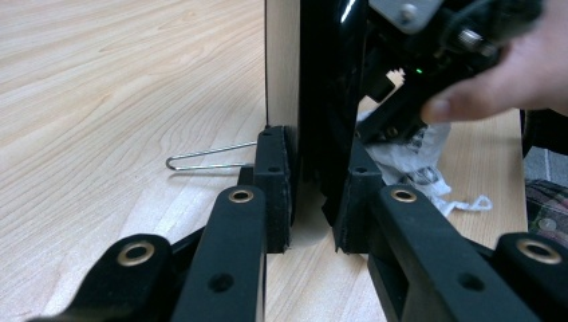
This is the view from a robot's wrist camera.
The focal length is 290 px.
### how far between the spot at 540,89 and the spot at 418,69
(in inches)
It comes to 2.2 inches.

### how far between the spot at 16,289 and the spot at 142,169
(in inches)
It comes to 3.6 inches.

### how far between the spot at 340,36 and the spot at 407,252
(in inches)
It comes to 1.9 inches.

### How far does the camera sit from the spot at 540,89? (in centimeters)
That's 13.7 centimeters.

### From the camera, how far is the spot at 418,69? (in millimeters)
Roughly 151 millimeters.

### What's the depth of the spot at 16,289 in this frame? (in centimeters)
Roughly 14.6 centimeters.

